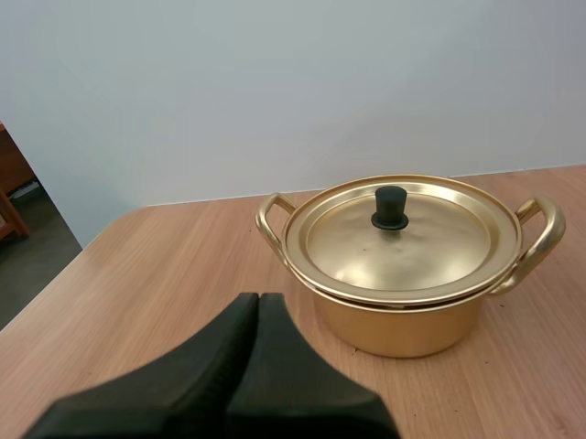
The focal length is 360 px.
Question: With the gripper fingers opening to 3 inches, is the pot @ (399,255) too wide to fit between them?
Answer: Yes.

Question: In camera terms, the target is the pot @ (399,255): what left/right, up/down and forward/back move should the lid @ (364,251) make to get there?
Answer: Right 0.8 inches, down 0.1 inches and back 0.5 inches.

